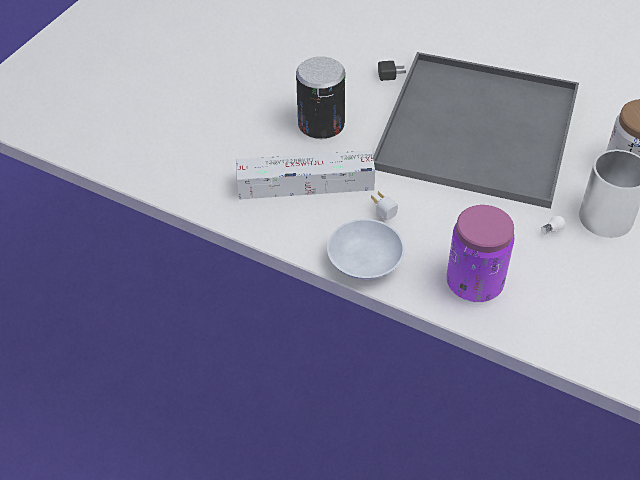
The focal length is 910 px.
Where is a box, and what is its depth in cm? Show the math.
Location: (305, 174)
Edges: (237, 179), (374, 170)
Size in the image = √((374 - 237)² + (179 - 170)²) = 137 px
Actual size ≈ 19.9 cm
Distance = focal length × actual size / size in the image = 910 × 19.9 / 137 = 132.2 cm
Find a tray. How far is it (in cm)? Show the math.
Location: (479, 129)
Edges: (393, 108), (564, 145)
Size in the image = √((564 - 393)² + (145 - 108)²) = 175 px
Actual size ≈ 27.3 cm
Distance = focal length × actual size / size in the image = 910 × 27.3 / 175 = 142.0 cm
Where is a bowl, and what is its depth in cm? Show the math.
Location: (365, 249)
Edges: (327, 249), (404, 249)
Size in the image = 404 - 327 = 77 px
Actual size ≈ 10.6 cm
Distance = focal length × actual size / size in the image = 910 × 10.6 / 77 = 125.3 cm
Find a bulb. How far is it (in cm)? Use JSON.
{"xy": [554, 225], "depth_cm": 128.4}
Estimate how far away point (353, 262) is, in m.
1.261
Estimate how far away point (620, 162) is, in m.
1.279
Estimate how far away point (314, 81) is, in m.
1.352
